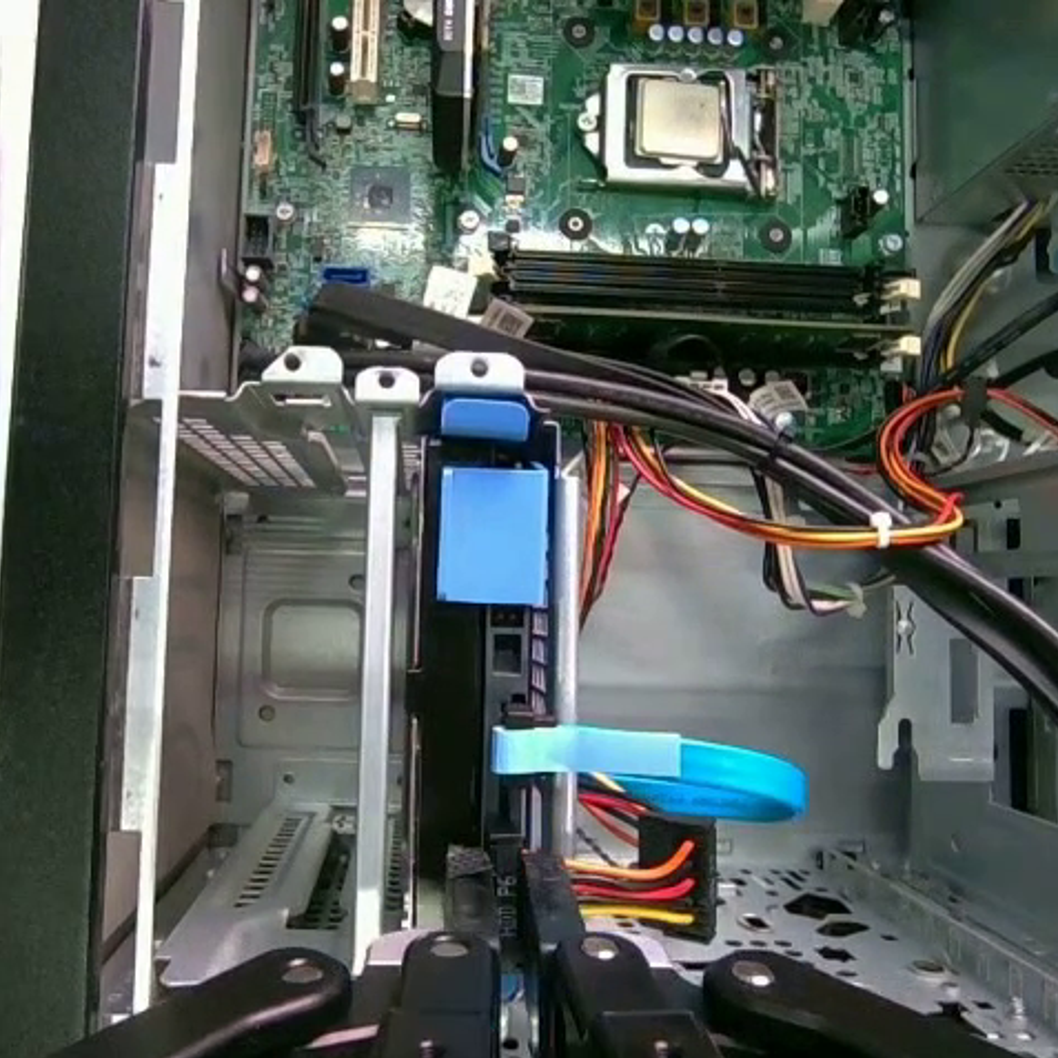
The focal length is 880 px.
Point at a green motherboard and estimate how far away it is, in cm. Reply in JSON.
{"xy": [349, 198], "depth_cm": 31.7}
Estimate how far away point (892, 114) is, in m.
0.33
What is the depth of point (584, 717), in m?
0.32
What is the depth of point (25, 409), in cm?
15.0
